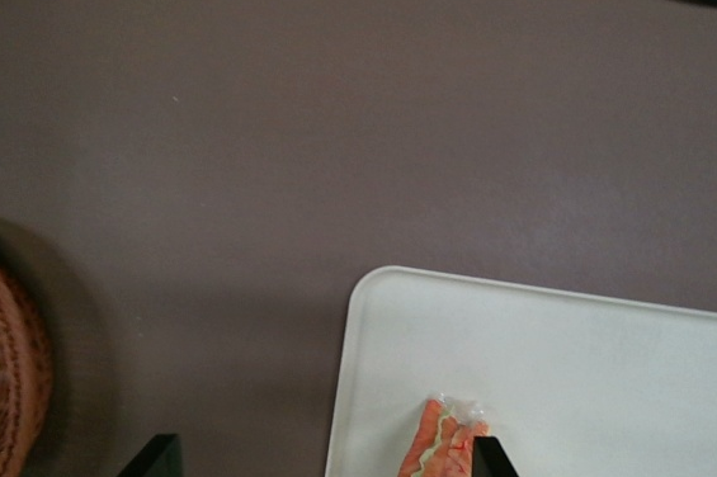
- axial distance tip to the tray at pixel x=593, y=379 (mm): 198
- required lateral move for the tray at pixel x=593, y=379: right
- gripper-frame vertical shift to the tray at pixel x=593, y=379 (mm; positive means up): -53
